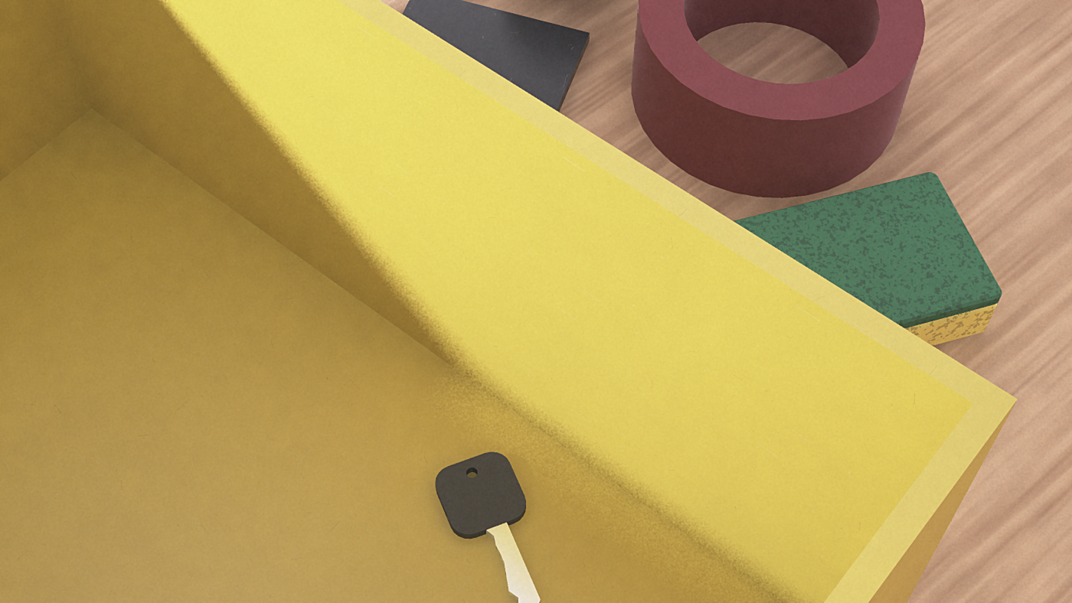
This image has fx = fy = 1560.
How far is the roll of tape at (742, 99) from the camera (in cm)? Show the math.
Actual size ~ 10.7 cm
Opposite edges: (632, 99), (904, 99)
Size in pixels = 904 - 632 = 272 px
Distance from the camera = focal length * actual size / size in pixels = 1560 * 10.7 / 272 = 61.4 cm
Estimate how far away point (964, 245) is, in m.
0.575
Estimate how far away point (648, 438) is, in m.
0.504
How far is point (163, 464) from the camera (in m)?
0.549
